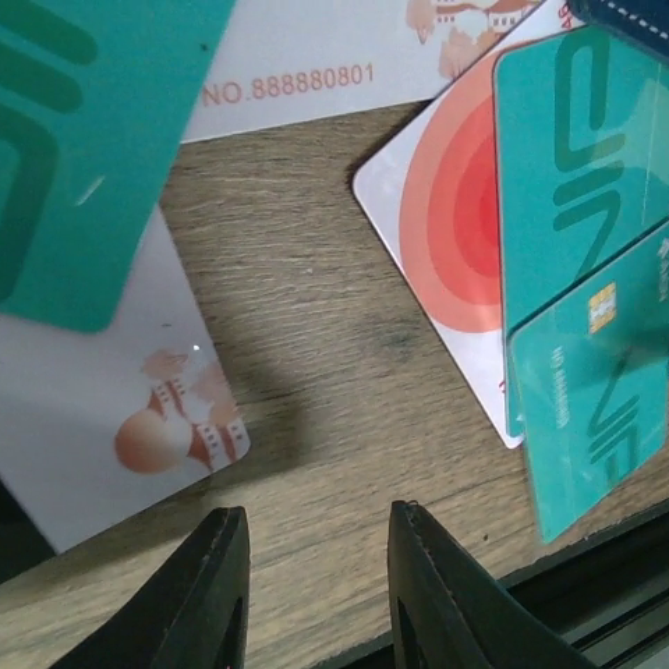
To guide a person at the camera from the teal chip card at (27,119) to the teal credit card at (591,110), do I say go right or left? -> Right.
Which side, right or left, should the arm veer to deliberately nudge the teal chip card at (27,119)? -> Left.
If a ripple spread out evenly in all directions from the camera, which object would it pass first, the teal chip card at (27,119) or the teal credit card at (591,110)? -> The teal chip card.
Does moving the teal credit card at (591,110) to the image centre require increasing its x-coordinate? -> No.
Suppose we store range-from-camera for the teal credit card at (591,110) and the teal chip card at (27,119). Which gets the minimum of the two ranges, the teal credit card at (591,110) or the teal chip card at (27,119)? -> The teal chip card.
